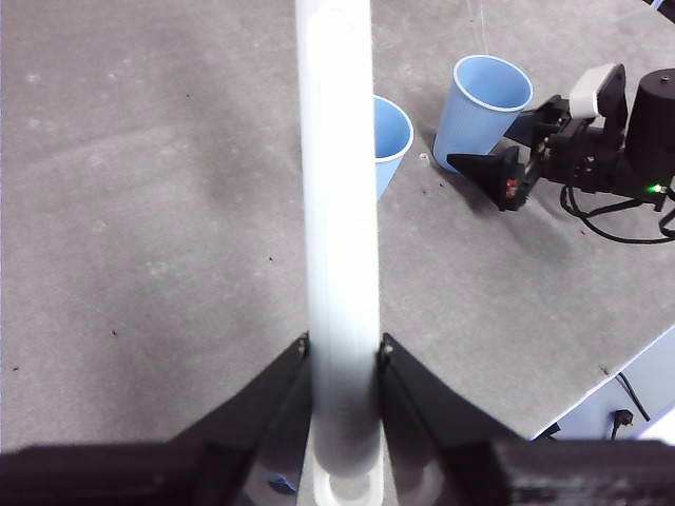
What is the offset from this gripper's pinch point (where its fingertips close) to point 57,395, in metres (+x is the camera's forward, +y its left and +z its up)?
(0.229, 0.217, -0.080)

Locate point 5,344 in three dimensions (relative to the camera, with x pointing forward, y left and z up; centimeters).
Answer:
(37.5, 26.6, -7.1)

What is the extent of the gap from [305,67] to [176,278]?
352 mm

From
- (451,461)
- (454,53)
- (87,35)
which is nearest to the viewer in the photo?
(451,461)

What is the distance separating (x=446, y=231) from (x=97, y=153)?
36.6cm

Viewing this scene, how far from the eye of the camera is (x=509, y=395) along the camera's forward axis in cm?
42.2

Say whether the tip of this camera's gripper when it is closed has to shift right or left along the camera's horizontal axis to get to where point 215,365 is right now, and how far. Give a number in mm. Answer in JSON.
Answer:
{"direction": "left", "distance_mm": 106}

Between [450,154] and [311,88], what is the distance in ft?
1.46

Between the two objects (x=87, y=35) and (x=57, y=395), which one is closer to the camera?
(x=57, y=395)

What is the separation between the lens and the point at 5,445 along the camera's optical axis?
33.9cm

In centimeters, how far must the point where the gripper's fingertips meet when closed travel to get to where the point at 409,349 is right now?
30.8

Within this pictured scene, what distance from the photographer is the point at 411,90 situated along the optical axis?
621 mm

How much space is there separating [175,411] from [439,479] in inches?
13.22

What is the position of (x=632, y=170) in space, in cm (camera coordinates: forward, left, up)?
(41.8, -24.9, 7.3)

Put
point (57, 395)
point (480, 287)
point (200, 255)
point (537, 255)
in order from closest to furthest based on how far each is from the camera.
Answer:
point (57, 395), point (200, 255), point (480, 287), point (537, 255)

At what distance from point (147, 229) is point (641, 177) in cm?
44.3

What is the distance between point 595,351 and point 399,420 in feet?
1.40

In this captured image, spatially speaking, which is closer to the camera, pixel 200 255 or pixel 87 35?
pixel 200 255

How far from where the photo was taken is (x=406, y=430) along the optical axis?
0.319 feet

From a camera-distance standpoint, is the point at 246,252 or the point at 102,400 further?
the point at 246,252

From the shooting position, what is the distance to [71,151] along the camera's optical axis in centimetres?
48.2

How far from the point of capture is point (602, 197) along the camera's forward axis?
57.0 cm

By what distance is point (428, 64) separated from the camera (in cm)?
65.4

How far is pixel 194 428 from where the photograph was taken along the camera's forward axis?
0.277 feet

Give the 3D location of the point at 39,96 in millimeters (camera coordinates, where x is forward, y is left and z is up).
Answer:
(513, 327, 169)

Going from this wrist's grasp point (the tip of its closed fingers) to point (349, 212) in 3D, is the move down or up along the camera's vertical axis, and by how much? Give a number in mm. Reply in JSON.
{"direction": "up", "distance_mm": 37}

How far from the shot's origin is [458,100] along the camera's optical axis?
474 millimetres
